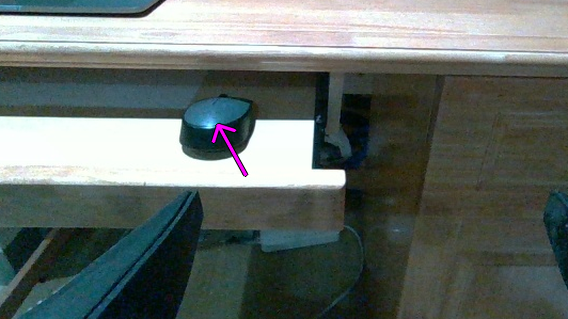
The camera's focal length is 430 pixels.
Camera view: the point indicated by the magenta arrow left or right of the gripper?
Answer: Left
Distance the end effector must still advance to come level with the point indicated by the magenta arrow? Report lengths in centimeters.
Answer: ~22.7 cm
